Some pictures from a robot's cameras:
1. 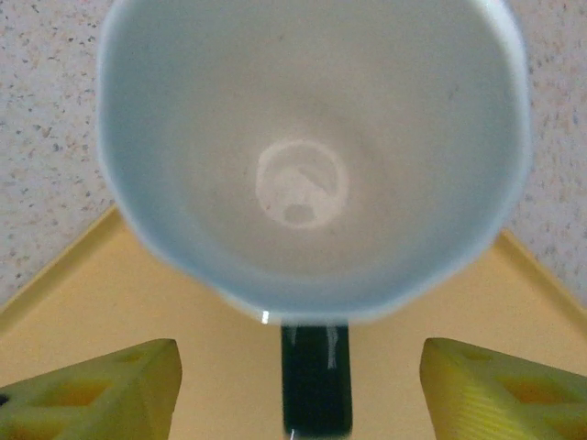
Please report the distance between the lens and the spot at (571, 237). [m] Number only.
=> 0.182
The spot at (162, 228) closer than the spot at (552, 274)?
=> yes
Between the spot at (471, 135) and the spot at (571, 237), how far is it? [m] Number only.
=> 0.154
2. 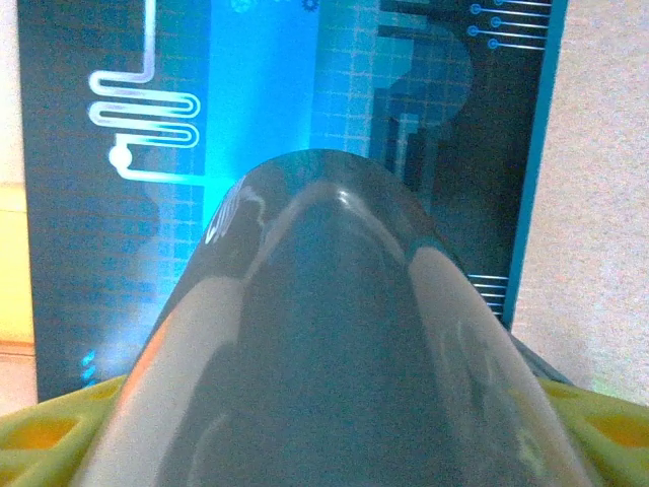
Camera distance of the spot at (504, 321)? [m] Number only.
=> 0.792
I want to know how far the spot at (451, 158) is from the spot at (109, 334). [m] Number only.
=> 0.763
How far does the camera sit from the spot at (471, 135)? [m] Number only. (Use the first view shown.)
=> 0.073
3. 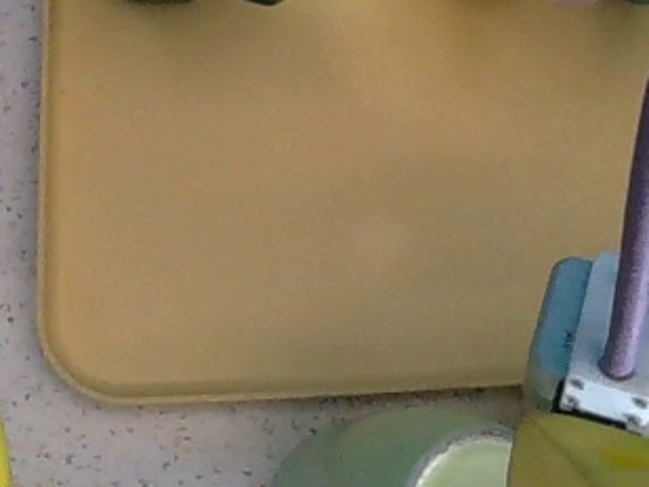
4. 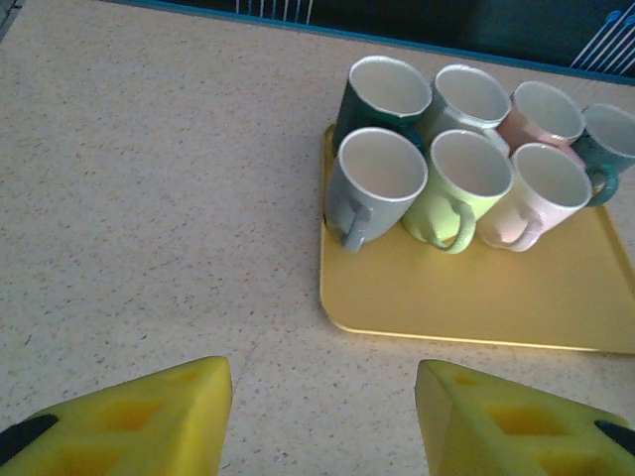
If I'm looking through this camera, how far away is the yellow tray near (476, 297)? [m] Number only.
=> 0.402
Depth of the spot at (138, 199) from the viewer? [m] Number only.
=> 0.385
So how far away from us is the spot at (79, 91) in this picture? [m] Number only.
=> 0.441
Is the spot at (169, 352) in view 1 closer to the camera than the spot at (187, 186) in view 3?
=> yes
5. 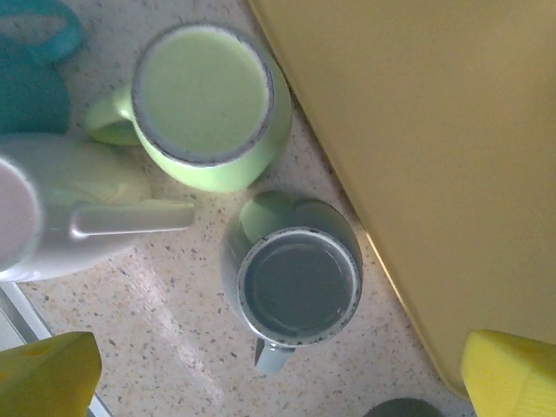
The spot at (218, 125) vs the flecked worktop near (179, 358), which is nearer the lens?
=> spot at (218, 125)
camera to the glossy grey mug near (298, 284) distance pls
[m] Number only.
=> 0.153
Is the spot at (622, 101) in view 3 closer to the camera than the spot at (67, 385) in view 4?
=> no
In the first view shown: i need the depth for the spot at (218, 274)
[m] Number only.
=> 0.067
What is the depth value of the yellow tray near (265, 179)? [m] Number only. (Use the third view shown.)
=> 0.359
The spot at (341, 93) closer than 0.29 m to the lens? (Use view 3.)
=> no
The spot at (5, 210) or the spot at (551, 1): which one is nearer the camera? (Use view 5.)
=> spot at (5, 210)
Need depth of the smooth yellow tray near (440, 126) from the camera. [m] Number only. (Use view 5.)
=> 0.250
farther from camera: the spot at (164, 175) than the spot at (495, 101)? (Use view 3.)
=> no
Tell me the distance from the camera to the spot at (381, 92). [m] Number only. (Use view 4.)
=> 0.386
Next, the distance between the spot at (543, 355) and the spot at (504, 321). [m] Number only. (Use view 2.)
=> 0.168
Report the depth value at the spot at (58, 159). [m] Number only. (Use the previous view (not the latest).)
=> 0.391
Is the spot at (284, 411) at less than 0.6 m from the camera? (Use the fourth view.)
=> yes
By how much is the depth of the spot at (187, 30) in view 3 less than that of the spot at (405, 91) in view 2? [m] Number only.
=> 0.354
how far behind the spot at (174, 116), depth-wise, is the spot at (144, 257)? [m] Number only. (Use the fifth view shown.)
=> 0.104
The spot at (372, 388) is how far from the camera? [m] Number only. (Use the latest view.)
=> 0.264
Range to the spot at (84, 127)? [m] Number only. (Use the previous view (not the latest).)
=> 0.417
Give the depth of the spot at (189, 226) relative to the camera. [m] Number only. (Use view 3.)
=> 0.342
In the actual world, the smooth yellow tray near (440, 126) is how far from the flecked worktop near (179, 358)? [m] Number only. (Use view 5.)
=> 0.243
